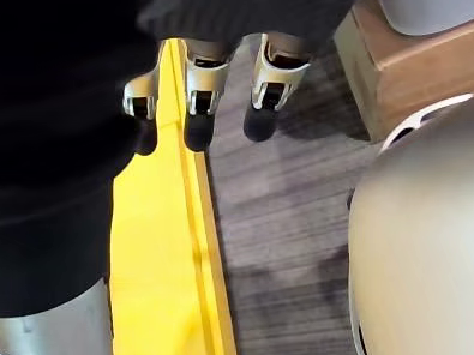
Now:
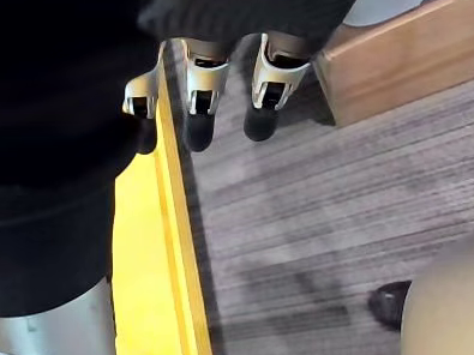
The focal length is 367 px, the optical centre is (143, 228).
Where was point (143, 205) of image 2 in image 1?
[168, 219]
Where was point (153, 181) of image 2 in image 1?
[179, 193]
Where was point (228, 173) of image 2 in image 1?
[251, 186]
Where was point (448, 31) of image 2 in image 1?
out of view
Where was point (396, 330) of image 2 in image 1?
out of view
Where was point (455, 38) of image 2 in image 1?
out of view
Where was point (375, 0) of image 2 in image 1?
[440, 7]
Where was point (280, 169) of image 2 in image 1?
[308, 184]
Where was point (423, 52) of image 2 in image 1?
out of view
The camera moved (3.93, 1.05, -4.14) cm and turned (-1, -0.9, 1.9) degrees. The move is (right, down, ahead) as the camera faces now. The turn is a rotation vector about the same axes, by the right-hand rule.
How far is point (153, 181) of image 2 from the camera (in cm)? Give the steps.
In image 1: (179, 193)
Lens distortion: small
With the camera's turn undone = (179, 193) rotated by (1, 0.9, -1.9) degrees = (184, 185)
Shift in x = 184 - 153 = 31 px
Pixels from centre = 184 - 143 = 41 px
Depth = (focal length · move right - pixels from centre · move ahead) / shift = (367 · 3.93 - 41 · (-4.14)) / 31 = (1442.31 - (-169.74)) / 31 = 1612.05 / 31 = 52.0 cm
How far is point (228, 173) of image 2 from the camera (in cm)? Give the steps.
In image 1: (251, 186)
Lens distortion: small
With the camera's turn undone = (251, 186) rotated by (1, 0.9, -1.9) degrees = (256, 176)
Shift in x = 256 - 228 = 28 px
Pixels from centre = 256 - 143 = 113 px
Depth = (focal length · move right - pixels from centre · move ahead) / shift = (367 · 3.93 - 113 · (-4.14)) / 28 = (1442.31 - (-467.82)) / 28 = 1910.13 / 28 = 68.2 cm
